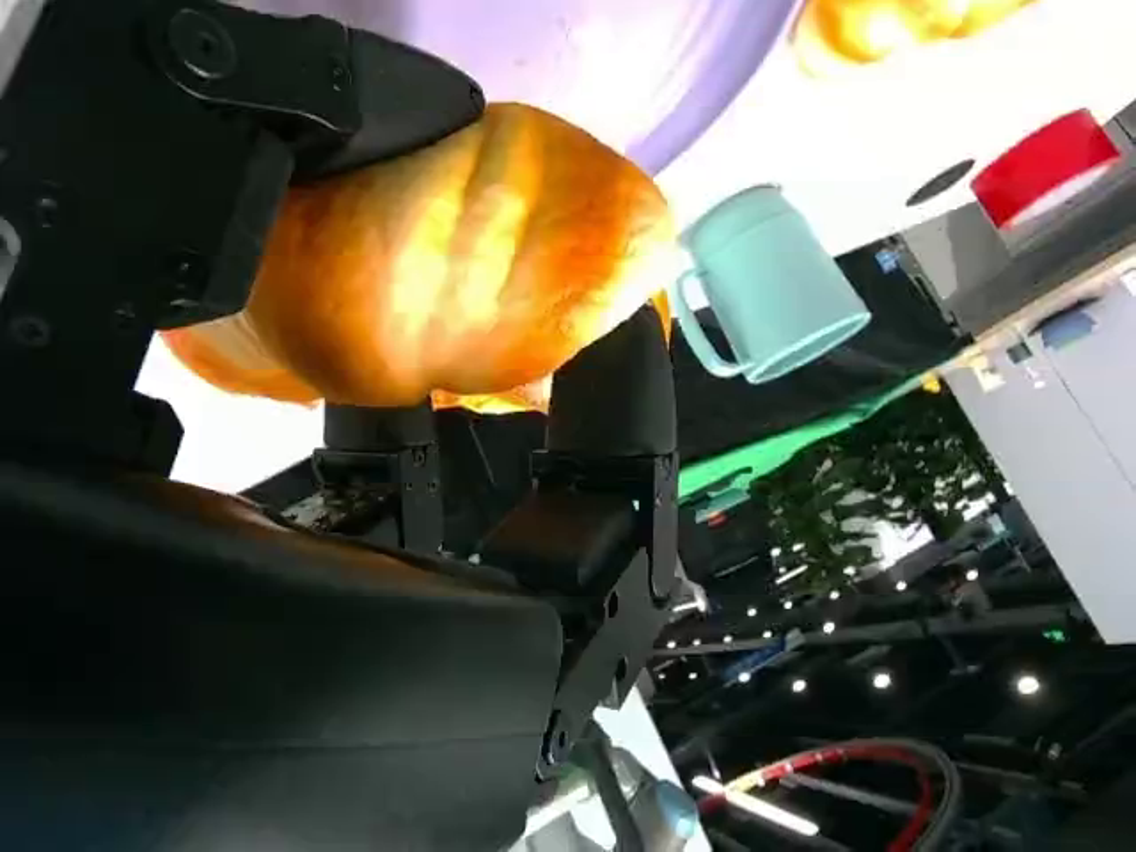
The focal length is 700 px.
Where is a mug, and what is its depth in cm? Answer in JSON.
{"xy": [783, 300], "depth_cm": 38.1}
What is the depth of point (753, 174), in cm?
38.2
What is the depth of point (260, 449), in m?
0.438
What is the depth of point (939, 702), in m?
4.566
